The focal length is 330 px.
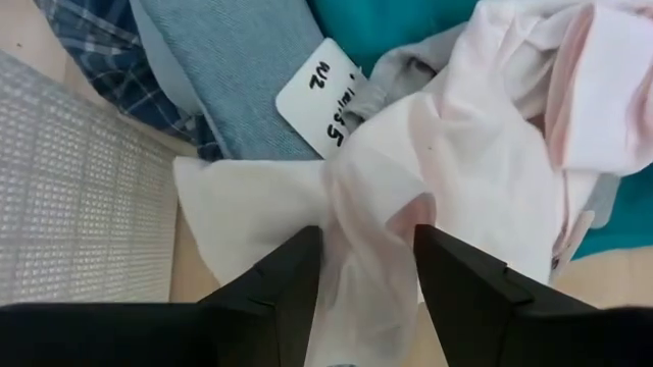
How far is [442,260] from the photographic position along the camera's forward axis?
3.22 inches

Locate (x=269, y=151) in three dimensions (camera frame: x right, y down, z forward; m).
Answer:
(-0.020, -0.012, 0.112)

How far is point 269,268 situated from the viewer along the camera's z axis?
0.07 meters

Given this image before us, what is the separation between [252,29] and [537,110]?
0.12 meters

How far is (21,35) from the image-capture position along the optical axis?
0.29 meters

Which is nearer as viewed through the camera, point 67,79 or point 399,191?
point 399,191

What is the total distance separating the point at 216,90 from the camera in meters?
0.11

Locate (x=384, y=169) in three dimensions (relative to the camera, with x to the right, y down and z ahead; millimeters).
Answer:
(18, -6, 108)

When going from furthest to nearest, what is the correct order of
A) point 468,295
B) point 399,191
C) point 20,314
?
point 399,191, point 468,295, point 20,314

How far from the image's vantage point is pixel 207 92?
0.345 feet

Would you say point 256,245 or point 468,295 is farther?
point 256,245

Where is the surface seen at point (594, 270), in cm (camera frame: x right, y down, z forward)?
(18.1, 5.7, 22.3)

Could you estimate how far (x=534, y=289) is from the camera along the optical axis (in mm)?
63

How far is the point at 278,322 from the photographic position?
62mm

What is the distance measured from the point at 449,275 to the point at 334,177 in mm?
47

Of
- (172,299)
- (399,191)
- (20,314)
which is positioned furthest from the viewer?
(172,299)

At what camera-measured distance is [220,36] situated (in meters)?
0.11

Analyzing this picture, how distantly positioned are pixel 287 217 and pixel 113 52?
212 mm

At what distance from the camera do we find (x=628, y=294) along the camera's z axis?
21.8 centimetres

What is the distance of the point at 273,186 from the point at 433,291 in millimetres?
58

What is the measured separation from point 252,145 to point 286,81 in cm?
2.6

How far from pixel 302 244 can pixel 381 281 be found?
0.115ft
